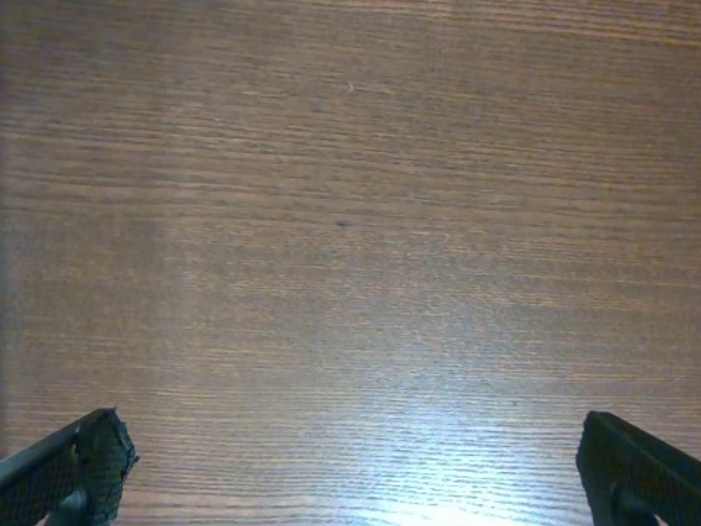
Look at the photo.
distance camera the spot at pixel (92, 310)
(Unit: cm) 22.9 centimeters
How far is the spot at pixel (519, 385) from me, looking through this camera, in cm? 25.5 centimeters
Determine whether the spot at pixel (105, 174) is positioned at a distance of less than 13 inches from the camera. yes
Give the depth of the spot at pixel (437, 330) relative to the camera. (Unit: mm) 248 millimeters
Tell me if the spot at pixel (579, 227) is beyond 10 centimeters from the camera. yes
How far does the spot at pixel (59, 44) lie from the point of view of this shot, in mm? 217 millimeters
